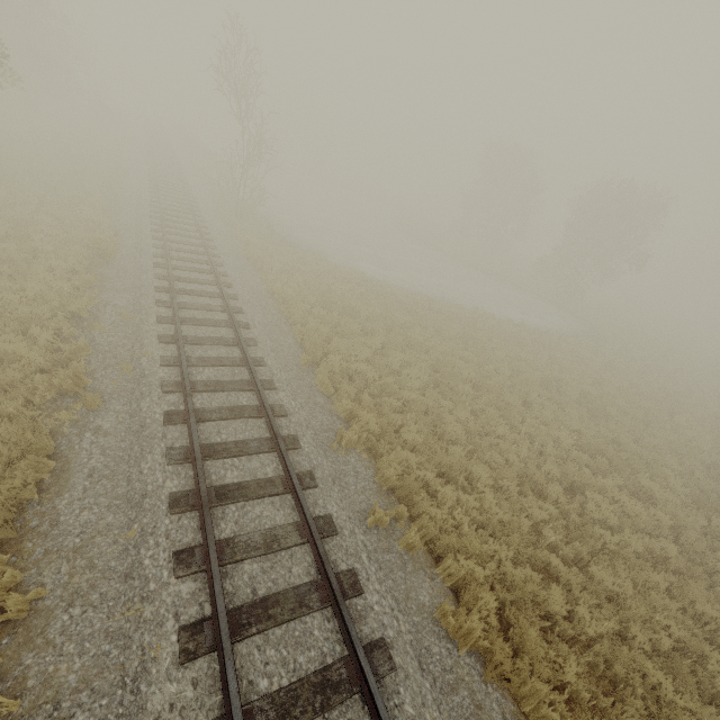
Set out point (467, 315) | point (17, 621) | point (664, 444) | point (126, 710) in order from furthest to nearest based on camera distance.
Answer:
point (467, 315), point (664, 444), point (17, 621), point (126, 710)

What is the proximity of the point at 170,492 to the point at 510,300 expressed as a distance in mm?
29578

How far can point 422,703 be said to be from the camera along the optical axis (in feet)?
15.0

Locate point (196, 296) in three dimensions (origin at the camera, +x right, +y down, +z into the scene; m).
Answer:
(-5.34, -2.07, 11.73)

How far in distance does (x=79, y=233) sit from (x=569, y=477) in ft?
60.5

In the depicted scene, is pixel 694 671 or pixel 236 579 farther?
pixel 694 671

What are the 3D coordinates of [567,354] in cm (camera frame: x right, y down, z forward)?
(1187, -29, 2059)

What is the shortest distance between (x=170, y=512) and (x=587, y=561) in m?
8.96

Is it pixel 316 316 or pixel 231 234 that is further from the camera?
pixel 231 234

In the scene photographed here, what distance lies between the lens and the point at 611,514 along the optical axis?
369 inches

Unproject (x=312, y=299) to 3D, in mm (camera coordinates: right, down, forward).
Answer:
(-2026, -2551, 15258)

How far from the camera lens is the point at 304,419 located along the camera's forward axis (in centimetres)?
848

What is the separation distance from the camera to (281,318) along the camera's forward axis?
1294cm

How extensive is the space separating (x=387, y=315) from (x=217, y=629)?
14123mm

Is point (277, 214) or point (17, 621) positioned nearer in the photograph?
point (17, 621)

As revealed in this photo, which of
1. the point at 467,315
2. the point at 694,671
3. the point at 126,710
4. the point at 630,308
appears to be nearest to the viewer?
the point at 126,710

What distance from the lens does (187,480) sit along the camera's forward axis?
20.1 feet

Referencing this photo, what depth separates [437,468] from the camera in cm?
914

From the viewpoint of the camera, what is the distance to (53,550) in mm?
4852

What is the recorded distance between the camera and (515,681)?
500cm
